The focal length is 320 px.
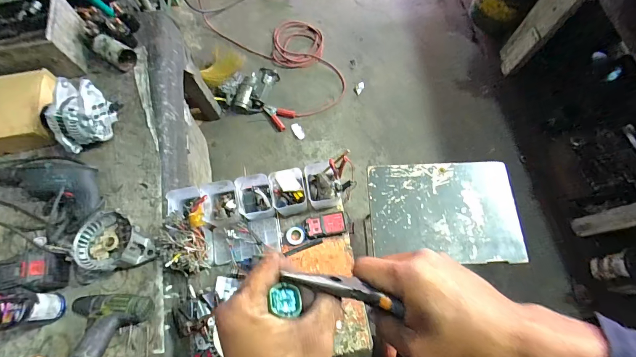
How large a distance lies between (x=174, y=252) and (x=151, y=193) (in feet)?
0.660

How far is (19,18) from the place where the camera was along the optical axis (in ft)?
3.090

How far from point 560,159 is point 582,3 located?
0.600 meters

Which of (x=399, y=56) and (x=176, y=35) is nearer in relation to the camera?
(x=176, y=35)

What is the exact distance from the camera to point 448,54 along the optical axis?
1745 millimetres

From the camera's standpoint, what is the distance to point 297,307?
0.755ft

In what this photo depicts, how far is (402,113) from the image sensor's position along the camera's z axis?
1685 mm

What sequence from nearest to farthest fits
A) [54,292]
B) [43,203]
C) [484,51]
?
[54,292]
[43,203]
[484,51]

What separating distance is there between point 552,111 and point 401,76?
70.6 centimetres

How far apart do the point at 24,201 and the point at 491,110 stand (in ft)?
6.126

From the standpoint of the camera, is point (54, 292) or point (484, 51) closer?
point (54, 292)

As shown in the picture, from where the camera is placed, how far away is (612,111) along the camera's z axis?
128.8 cm

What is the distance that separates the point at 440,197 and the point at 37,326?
1.081 meters

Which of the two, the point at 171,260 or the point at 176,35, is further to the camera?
the point at 176,35

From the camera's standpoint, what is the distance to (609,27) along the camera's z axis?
1.134 metres

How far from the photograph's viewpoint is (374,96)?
65.95 inches

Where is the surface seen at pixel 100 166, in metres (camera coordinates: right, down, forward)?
(-0.609, -0.035, 0.900)

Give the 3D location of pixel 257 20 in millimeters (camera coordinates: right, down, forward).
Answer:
(-356, -924, 1881)

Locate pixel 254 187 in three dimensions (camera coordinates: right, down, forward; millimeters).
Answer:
(-178, 25, 899)

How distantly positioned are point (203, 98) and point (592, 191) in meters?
1.627

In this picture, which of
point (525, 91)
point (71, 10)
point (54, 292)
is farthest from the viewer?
point (525, 91)

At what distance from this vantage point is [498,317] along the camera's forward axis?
218 mm

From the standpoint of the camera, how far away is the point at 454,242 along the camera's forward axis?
0.847 meters
